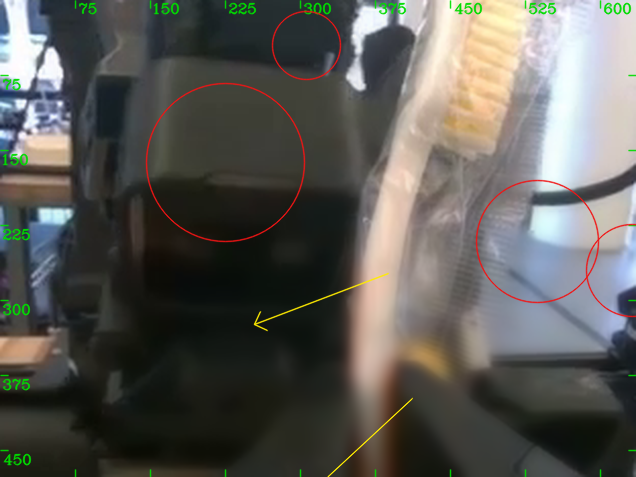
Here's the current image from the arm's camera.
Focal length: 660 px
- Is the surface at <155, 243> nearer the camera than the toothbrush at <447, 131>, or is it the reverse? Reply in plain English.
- In the comparison between the surface at <155, 243> and the toothbrush at <447, 131>, the closer to the camera is the toothbrush at <447, 131>.
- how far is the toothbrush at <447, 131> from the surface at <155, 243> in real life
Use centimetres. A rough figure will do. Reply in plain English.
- The Euclidean distance from the surface at <155, 243> to the toothbrush at <447, 131> measures 6 cm.
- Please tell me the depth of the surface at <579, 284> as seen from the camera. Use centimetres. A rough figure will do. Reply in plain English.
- The distance between the lens and the surface at <579, 284> is 366 cm.
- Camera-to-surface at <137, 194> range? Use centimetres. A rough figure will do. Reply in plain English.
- From the viewpoint of this photo, the surface at <137, 194> is 12 cm away.
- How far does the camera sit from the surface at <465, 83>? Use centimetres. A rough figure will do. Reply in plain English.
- The surface at <465, 83> has a depth from the camera of 11 cm.
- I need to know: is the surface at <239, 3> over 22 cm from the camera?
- No.
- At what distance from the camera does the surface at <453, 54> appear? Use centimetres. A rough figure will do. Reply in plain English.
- The distance between the lens and the surface at <453, 54> is 11 cm.
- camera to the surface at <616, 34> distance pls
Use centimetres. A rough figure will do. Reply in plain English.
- The estimated depth of the surface at <616, 34> from the camera is 399 cm.
